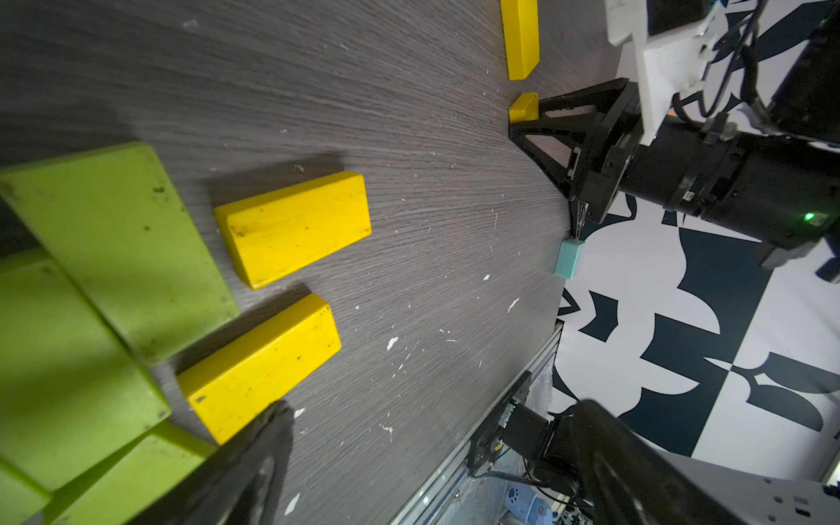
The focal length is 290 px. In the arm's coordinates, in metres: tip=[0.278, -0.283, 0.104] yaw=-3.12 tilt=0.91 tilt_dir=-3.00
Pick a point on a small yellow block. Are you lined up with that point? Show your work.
Small yellow block: at (249, 374)
Spot straight below the gripper: (305, 330)
Error right in the image ≈ -0.025 m
Error up in the image ≈ -0.006 m
Image right, in the arm's axes = (cos(yaw), sin(yaw)) = (cos(-3.12), sin(-3.12)) = (-1.000, -0.022)
Image up, in the arm's axes = (-sin(yaw), cos(yaw)) = (0.022, -1.000)
Move = error right × image right + error up × image up = -0.025 × (-1.000, -0.022) + (-0.006) × (0.022, -1.000) = (0.025, 0.007) m
Goal = tip + move = (0.278, -0.283) + (0.025, 0.007) = (0.303, -0.276) m
Distance to move = √(0.025² + 0.007²) = 0.026 m
Lined up (within 0.02 m)? 0.026 ≥ 0.02, so no
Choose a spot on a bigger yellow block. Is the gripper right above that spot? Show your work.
Bigger yellow block: at (520, 20)
Spot straight below the gripper: (305, 330)
Error right in the image ≈ 0.189 m
Error up in the image ≈ 0.150 m
Image right, in the arm's axes = (cos(yaw), sin(yaw)) = (cos(-3.12), sin(-3.12)) = (-1.000, -0.022)
Image up, in the arm's axes = (-sin(yaw), cos(yaw)) = (0.022, -1.000)
Move = error right × image right + error up × image up = 0.189 × (-1.000, -0.022) + 0.150 × (0.022, -1.000) = (-0.186, -0.154) m
Goal = tip + move = (0.278, -0.283) + (-0.186, -0.154) = (0.092, -0.437) m
Distance to move = √((-0.186)² + (-0.154)²) = 0.241 m
Lined up (within 0.02 m)? 0.241 ≥ 0.02, so no
